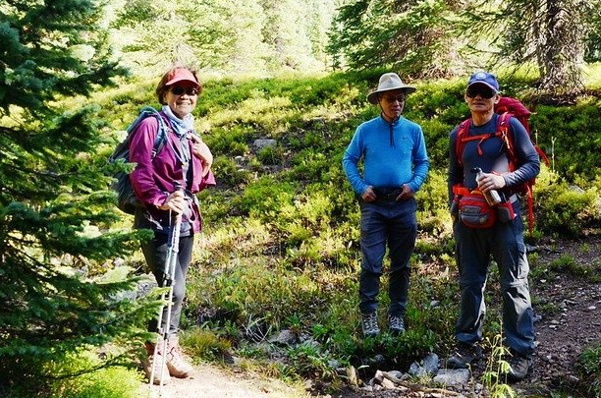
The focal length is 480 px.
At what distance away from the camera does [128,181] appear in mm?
4343

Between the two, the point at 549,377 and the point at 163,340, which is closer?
the point at 163,340

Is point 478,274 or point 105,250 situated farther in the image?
point 478,274

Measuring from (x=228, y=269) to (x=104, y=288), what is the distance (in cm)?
462

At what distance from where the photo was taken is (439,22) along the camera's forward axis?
11348 mm

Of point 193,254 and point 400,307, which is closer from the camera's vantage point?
point 400,307

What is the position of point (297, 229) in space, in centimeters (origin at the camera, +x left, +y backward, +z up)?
(7, -891, -56)

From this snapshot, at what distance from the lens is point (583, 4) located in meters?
10.1

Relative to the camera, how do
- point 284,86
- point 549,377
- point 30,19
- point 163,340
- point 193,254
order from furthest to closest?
point 284,86 > point 193,254 > point 549,377 > point 163,340 > point 30,19

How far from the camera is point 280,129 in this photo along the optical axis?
12731mm

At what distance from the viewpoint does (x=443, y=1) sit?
41.3 feet

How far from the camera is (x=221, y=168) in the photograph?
11.3 m

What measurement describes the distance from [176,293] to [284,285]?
310cm

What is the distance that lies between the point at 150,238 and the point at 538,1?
32.7 feet

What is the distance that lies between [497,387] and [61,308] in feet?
12.6

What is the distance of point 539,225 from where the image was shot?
827cm

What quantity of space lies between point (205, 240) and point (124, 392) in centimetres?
520

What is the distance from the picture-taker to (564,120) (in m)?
10.1

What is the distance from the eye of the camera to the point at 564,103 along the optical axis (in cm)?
1057

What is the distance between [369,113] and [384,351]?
742 centimetres

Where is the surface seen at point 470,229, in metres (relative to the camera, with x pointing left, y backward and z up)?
(-1.85, -5.32, -0.33)

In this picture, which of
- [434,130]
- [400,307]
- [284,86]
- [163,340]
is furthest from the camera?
[284,86]

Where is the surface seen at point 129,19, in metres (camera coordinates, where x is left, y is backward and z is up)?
(8.78, -24.58, 9.19)
